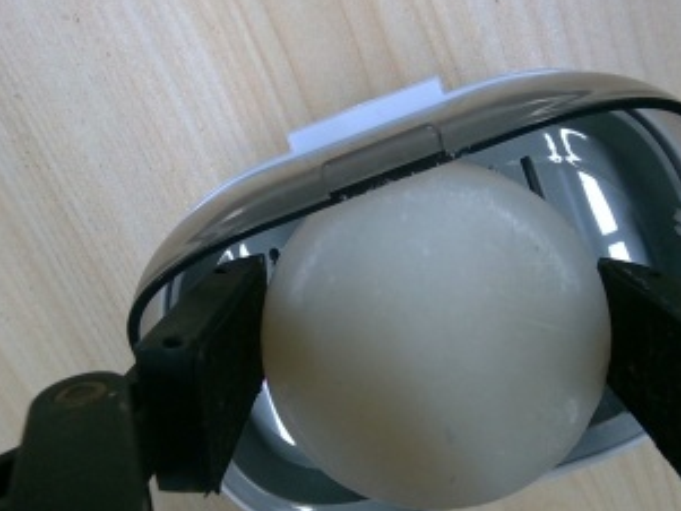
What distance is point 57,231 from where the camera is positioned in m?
0.158

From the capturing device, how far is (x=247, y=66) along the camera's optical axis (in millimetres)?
142

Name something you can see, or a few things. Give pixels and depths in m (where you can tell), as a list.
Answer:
- white oval holder [247,209]
- white egg-shaped ball [433,349]: 0.076 m

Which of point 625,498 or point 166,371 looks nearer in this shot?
point 166,371

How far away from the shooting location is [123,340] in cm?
16.5

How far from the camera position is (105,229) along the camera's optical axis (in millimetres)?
156

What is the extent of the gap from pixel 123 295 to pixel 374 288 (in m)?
0.112

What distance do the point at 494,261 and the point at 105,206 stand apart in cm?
12.5

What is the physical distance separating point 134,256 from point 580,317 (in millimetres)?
131

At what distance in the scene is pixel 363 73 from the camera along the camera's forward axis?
141mm

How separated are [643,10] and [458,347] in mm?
121

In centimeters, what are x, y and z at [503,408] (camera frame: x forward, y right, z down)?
(7.7, 2.6, 2.5)

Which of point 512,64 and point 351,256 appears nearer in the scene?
point 351,256

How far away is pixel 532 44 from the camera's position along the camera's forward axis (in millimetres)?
136

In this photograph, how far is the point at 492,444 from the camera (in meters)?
0.078

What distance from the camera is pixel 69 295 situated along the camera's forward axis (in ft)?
0.533

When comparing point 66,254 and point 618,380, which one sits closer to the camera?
point 618,380

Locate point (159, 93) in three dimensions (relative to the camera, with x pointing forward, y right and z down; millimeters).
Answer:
(146, -51, -46)
